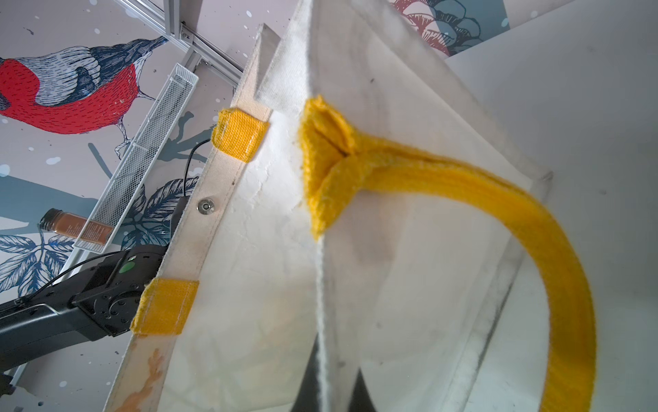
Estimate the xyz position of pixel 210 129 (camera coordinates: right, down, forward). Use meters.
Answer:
(-0.368, -0.216, 0.717)

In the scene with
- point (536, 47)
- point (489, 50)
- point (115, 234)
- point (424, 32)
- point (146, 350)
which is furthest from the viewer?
point (115, 234)

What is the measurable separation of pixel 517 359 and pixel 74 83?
0.95m

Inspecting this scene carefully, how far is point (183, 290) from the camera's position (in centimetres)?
19.5

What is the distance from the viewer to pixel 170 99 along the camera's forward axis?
62.7 centimetres

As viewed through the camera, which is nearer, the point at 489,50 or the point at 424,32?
the point at 489,50

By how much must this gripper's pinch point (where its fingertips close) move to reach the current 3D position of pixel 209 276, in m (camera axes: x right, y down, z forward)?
(-0.108, 0.010, 0.112)

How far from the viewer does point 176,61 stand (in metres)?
0.67

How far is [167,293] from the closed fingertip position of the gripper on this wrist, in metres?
0.16

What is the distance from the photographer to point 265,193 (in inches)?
8.21

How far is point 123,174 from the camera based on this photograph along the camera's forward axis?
595 millimetres

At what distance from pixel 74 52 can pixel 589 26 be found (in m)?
0.97

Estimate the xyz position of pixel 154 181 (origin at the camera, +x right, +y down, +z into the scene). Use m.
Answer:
(-0.495, -0.059, 0.652)

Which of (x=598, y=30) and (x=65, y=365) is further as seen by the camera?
(x=65, y=365)

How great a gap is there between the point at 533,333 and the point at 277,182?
23.6 cm

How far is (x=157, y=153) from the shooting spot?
23.48 inches

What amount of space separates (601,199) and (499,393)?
163 mm

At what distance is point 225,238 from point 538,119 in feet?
1.08

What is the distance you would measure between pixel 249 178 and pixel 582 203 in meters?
0.28

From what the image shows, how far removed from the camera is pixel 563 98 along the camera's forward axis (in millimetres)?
229

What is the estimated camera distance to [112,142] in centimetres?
60.9

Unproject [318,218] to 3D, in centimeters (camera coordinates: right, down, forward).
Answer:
(-0.3, 0.4, 6.8)

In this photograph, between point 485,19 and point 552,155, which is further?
point 485,19

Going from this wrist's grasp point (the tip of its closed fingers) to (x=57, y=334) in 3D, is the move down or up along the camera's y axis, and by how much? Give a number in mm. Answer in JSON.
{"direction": "down", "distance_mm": 65}

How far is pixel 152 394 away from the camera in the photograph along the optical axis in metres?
0.18

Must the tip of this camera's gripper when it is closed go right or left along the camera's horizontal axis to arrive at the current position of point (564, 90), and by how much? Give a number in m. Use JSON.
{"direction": "right", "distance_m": 0.234}

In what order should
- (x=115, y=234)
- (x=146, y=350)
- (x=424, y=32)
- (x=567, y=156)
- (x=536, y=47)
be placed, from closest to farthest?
(x=146, y=350) < (x=567, y=156) < (x=536, y=47) < (x=424, y=32) < (x=115, y=234)
